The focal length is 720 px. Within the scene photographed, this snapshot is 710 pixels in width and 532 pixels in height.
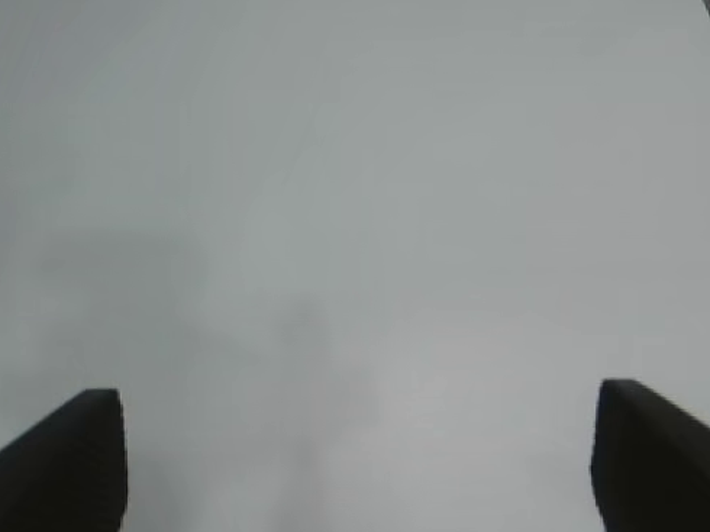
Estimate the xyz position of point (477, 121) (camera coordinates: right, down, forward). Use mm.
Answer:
(79, -94, 469)

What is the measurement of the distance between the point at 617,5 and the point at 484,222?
0.722 feet

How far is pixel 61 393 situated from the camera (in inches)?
15.00

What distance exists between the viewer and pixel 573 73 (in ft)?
1.60

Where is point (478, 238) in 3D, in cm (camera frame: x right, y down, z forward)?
(7.2, -1.6, 42.1)

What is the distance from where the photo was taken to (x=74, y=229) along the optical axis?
0.44 m

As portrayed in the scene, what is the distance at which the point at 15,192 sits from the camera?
45.5 cm

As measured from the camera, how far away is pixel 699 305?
15.40 inches

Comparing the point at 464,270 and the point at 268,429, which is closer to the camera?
the point at 268,429

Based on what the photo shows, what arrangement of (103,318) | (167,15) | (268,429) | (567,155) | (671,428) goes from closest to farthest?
(671,428) < (268,429) < (103,318) < (567,155) < (167,15)

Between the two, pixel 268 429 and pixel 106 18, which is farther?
pixel 106 18

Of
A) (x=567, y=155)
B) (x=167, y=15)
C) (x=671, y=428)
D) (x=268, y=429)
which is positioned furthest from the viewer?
(x=167, y=15)

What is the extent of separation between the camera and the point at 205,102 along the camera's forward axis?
49.1cm

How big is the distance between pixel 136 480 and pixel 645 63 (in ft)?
1.34

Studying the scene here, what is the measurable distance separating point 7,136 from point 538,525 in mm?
401

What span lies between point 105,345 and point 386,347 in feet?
0.50

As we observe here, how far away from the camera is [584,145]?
0.45 m

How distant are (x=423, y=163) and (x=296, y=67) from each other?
0.408ft

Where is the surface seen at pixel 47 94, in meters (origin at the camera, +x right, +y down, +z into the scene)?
(-0.215, -0.119, 0.501)

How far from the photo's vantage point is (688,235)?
415 mm

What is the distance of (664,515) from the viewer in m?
0.10

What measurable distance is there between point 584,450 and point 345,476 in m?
0.11

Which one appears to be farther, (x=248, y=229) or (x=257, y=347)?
(x=248, y=229)
